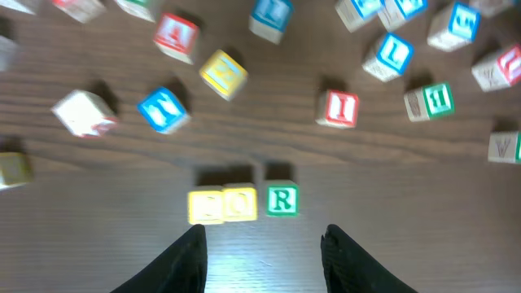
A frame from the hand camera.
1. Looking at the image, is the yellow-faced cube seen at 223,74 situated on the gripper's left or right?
Left.
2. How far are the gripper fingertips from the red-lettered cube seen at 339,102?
18.9cm.
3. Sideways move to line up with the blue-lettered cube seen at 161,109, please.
Left by 8.9cm.
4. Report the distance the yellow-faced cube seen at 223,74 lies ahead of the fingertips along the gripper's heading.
17.4cm.
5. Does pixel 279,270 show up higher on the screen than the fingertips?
No.
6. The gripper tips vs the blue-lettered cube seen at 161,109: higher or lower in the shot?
Lower.
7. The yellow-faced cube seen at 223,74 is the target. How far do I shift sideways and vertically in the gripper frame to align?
Left by 3.5cm, up by 2.6cm.
